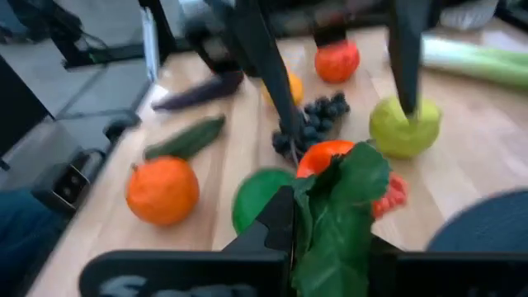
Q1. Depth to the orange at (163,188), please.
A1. 265mm

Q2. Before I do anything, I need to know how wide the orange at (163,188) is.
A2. 72mm

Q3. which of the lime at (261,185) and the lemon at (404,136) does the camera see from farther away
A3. the lemon

